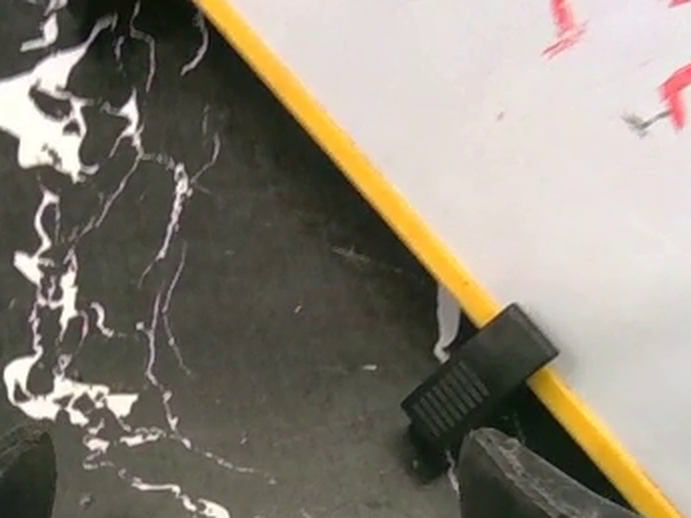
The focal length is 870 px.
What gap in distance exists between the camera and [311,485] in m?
0.184

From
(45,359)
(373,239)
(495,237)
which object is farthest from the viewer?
(373,239)

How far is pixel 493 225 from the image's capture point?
17.5cm

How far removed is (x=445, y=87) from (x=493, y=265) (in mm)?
37

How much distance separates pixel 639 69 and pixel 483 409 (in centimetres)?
6.7

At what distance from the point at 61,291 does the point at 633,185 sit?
12.9cm

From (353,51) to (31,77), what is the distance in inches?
3.82

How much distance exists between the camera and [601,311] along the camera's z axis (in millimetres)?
162

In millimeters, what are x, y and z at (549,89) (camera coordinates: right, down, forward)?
(37, -31, 166)

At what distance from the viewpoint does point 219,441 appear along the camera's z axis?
188 millimetres

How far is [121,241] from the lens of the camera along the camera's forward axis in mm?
211

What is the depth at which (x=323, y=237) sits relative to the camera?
0.215 metres

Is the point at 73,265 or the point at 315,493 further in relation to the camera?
the point at 73,265

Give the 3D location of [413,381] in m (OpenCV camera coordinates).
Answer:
(0.015, 0.028, 0.198)

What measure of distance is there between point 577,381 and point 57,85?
0.513 feet

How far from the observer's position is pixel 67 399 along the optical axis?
0.191 meters

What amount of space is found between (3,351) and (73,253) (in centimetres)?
2.9

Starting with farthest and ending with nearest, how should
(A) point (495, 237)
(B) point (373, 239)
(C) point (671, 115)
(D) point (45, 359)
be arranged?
(B) point (373, 239) > (D) point (45, 359) > (A) point (495, 237) > (C) point (671, 115)

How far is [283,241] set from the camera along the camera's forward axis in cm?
21.4

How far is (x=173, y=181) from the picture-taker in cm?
22.1

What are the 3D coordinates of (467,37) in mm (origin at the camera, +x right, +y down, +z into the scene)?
(23, -43, 175)

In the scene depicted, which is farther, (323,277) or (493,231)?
(323,277)
